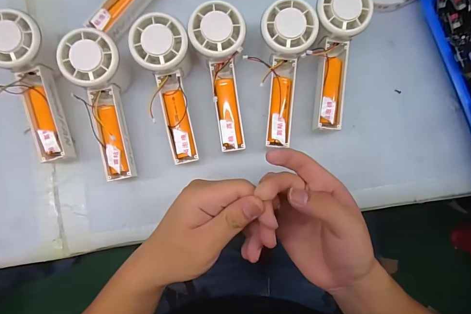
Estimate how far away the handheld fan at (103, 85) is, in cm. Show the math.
Edge pixels: (75, 29), (136, 176)
Actual size ~ 16.8 cm
Size in pixels = sqrt((136 - 75)**2 + (176 - 29)**2) = 159 px
Focal length ~ 300 px
Depth = focal length * actual size / size in pixels = 300 * 16.8 / 159 = 31.7 cm
